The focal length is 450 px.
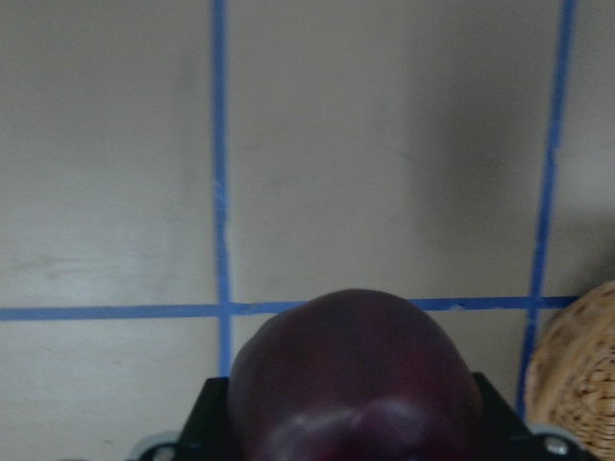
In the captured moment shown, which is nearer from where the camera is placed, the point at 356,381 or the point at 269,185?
the point at 356,381

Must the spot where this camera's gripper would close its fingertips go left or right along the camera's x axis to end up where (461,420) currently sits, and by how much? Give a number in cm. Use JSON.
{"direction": "right", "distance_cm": 3.2}

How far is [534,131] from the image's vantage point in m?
0.32

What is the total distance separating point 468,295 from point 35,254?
31.8cm

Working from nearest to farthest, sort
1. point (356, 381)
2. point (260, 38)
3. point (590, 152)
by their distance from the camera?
point (356, 381)
point (260, 38)
point (590, 152)

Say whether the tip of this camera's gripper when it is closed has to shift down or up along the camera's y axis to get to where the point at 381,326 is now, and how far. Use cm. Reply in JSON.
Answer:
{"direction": "up", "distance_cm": 2.8}

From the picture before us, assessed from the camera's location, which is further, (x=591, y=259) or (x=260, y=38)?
(x=591, y=259)

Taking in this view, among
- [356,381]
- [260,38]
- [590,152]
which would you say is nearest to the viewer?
[356,381]

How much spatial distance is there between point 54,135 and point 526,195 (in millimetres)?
334

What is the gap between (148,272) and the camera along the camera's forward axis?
1.062 feet

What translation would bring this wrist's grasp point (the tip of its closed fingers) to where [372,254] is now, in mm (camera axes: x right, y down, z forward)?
(35, -40, 170)

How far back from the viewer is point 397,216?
32.5 centimetres

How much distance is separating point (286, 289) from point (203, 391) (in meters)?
0.19

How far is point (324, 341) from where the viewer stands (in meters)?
0.14

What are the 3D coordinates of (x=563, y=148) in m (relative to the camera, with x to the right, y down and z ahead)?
(0.183, -0.059, 0.321)

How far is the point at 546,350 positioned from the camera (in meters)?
0.32

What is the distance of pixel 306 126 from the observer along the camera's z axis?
12.15 inches

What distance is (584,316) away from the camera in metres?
0.30

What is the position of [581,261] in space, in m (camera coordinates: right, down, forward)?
(0.207, 0.024, 0.339)

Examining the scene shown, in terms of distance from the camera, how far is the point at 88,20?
0.29 m

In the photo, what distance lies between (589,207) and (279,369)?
0.978 ft

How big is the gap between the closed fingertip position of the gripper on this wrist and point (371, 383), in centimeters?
3.7

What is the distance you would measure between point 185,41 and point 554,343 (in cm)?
32.5

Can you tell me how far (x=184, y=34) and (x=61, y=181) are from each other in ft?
0.43

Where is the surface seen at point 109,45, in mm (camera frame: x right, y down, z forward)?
(-131, -121, 292)

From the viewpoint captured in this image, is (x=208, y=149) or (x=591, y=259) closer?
(x=208, y=149)

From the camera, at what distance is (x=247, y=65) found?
299mm
